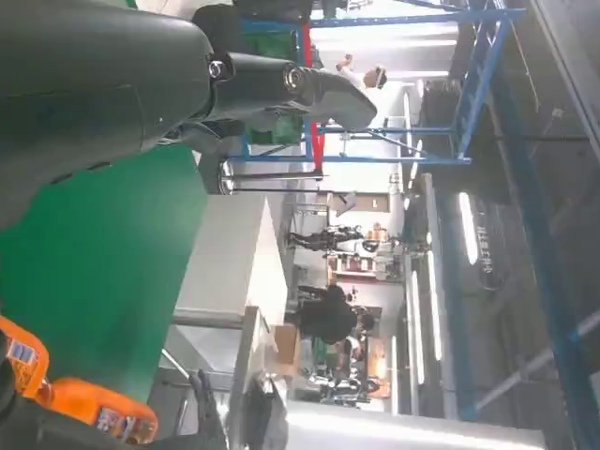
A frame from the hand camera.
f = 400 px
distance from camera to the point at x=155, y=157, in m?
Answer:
0.727 metres
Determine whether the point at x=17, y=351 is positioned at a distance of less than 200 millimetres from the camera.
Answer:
no
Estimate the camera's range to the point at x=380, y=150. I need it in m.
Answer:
4.276 metres
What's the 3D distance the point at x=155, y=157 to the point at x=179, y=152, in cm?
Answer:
11.4 centimetres
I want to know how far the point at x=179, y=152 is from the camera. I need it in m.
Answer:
0.836 metres
